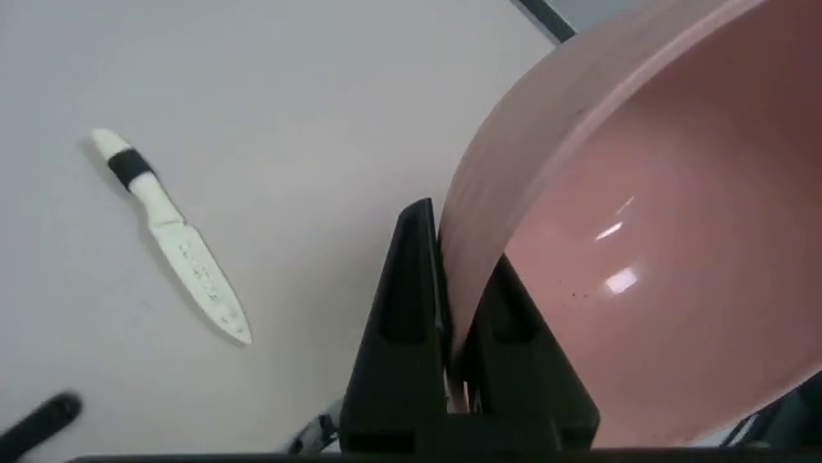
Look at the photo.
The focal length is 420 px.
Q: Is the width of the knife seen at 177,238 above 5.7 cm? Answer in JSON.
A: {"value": false}
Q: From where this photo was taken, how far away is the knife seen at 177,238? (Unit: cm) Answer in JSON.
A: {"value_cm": 30.5}
